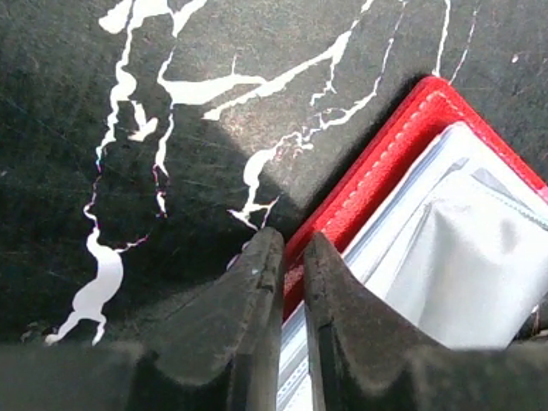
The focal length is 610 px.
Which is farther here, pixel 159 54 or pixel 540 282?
pixel 540 282

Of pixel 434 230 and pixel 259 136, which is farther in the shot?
pixel 434 230

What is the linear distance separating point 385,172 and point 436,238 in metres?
0.025

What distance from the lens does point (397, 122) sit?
14.6 centimetres

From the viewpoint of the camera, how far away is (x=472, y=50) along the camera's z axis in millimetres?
148

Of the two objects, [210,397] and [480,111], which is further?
[480,111]

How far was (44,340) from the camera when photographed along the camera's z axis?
0.140 meters

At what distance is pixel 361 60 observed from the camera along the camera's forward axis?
13.8cm

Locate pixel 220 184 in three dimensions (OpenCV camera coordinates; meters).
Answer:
(-0.012, -0.005, 0.139)

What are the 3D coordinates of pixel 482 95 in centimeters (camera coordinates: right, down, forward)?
(5.4, -2.9, 15.6)

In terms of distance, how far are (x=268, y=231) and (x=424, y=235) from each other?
4.5cm

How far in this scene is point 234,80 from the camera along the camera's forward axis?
0.129 metres

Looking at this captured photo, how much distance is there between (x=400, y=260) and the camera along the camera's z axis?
0.162 metres

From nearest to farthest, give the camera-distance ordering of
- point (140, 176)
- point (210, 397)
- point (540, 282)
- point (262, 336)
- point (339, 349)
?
point (210, 397)
point (339, 349)
point (262, 336)
point (140, 176)
point (540, 282)

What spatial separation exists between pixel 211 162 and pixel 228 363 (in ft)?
0.228

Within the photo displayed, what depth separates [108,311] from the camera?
14.3 cm

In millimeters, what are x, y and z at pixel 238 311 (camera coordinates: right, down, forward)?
(-5, 16, 95)

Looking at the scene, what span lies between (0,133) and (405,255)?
0.333 ft

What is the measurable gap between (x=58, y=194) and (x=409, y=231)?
87 millimetres

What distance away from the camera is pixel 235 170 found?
0.455 feet

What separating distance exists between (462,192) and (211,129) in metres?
0.070

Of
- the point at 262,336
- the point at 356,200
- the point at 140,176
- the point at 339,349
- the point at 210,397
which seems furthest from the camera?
the point at 356,200

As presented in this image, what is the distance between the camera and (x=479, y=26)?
0.476ft
